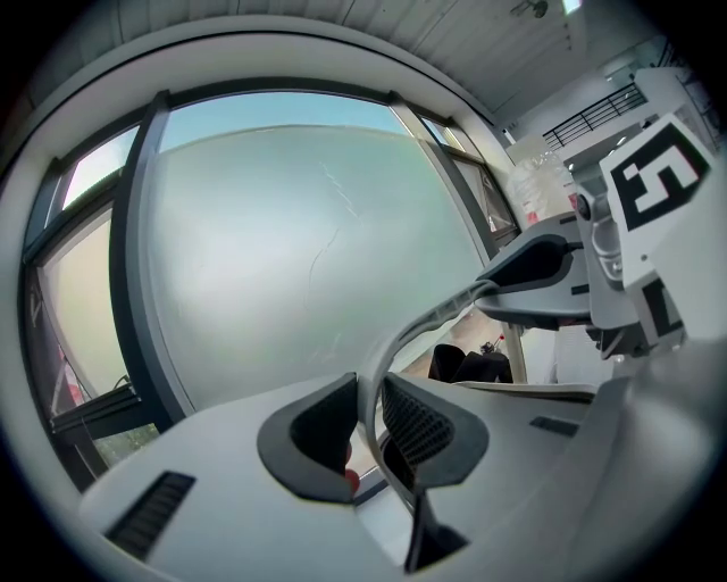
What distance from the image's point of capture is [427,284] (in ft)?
2.52

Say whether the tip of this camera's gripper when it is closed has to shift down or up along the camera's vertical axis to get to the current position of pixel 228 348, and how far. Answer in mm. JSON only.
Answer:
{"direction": "down", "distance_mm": 123}

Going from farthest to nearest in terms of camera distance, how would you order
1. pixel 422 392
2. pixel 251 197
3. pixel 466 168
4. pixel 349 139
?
pixel 466 168, pixel 349 139, pixel 251 197, pixel 422 392

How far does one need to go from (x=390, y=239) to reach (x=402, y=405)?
0.71 metres

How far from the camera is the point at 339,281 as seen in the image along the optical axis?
596 mm

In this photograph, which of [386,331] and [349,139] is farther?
[349,139]

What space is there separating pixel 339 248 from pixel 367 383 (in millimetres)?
573

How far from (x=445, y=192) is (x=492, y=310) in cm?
118.4

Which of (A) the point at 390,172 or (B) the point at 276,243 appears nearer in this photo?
(B) the point at 276,243

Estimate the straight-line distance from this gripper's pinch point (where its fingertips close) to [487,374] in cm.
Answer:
48.4

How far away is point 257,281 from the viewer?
48.6cm

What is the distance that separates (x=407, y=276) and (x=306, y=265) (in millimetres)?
417

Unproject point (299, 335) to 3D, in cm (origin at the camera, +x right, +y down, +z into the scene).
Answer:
(-20.3, 14.7, 51.0)

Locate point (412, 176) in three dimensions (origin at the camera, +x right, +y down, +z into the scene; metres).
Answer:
(0.289, -0.666, 0.892)

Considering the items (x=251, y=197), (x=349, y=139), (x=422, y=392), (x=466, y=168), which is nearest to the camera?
(x=422, y=392)

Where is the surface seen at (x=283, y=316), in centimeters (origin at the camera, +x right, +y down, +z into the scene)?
(-25.0, 8.6, 50.1)

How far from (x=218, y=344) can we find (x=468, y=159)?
6.834 ft

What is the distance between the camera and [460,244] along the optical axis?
0.95 meters

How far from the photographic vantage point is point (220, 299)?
1.414ft

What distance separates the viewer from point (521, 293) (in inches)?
4.19

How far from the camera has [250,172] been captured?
0.52 metres

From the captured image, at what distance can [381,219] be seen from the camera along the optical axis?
0.72 m

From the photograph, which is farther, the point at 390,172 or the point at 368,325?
the point at 390,172

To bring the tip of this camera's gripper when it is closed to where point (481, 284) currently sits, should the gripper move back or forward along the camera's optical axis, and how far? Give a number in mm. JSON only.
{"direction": "forward", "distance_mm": 30}

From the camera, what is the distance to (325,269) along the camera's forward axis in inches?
22.97

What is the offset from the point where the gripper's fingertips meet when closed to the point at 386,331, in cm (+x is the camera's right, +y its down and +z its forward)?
(7.8, 10.7, 52.7)

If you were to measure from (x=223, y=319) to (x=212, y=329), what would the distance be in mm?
43
